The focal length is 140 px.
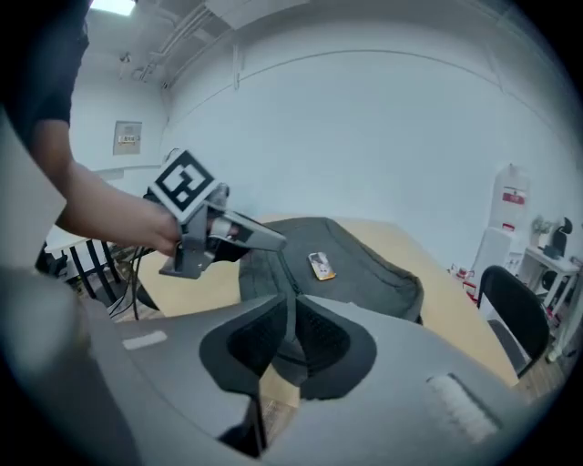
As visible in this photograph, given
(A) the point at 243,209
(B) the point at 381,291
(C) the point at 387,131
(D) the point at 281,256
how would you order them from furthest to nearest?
1. (A) the point at 243,209
2. (C) the point at 387,131
3. (D) the point at 281,256
4. (B) the point at 381,291

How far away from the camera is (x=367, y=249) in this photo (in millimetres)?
336

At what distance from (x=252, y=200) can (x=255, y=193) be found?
3.02 inches

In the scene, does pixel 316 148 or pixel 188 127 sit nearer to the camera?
pixel 316 148

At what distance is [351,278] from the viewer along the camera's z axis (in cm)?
26.7

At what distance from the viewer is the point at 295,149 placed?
95.7 cm

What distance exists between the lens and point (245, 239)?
180mm

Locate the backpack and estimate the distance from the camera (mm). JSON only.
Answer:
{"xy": [364, 264], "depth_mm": 298}

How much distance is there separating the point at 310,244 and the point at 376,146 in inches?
33.32

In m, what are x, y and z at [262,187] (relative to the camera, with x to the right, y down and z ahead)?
(-0.256, -0.351, 1.157)

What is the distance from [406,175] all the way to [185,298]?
1.193 m

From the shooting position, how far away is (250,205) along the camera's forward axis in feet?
4.134

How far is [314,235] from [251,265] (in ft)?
0.655

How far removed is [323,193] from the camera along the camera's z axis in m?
0.976

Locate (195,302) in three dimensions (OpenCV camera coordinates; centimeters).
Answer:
(-19.2, 14.7, 22.2)

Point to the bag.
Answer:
(289, 329)

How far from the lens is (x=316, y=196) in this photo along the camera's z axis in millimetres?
1004

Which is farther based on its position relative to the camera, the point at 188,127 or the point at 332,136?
the point at 188,127

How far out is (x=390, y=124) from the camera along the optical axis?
65.8 cm
